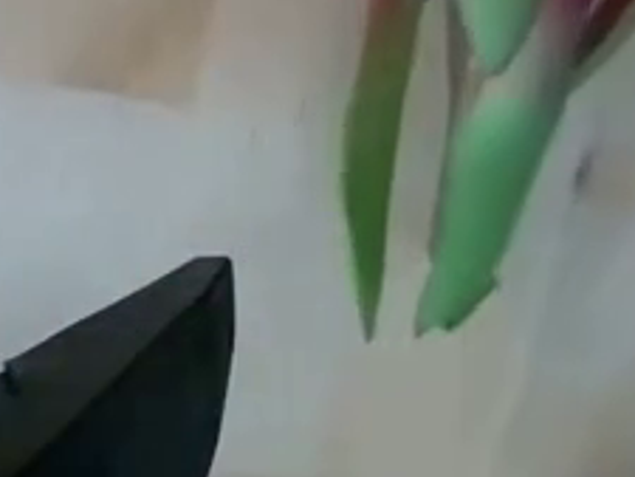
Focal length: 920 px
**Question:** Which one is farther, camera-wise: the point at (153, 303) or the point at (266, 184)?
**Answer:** point at (266, 184)

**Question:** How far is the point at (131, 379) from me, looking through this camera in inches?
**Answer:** 3.1

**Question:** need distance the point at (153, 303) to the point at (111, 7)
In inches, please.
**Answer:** 4.2

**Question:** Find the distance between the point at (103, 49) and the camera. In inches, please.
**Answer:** 7.3

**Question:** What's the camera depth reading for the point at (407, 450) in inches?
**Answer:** 9.1

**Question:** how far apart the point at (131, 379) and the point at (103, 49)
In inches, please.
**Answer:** 4.8

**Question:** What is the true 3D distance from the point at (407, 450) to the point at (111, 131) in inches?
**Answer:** 4.2

